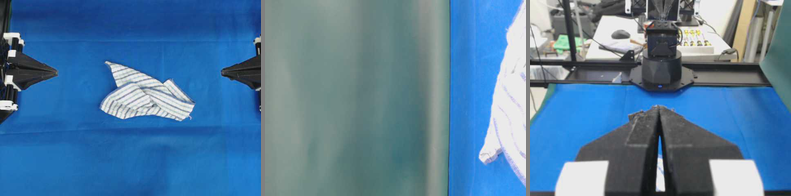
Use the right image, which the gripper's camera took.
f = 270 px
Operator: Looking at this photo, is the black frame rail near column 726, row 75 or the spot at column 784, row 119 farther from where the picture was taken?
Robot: The black frame rail near column 726, row 75.
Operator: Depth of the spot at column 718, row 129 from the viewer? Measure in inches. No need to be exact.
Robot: About 25 inches.
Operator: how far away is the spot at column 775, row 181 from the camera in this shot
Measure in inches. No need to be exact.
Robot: About 20 inches.
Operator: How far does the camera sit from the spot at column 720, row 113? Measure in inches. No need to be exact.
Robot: About 27 inches.
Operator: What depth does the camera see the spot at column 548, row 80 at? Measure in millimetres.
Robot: About 818 millimetres.
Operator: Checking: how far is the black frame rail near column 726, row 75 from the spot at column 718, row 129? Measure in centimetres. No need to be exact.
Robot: About 32 centimetres.
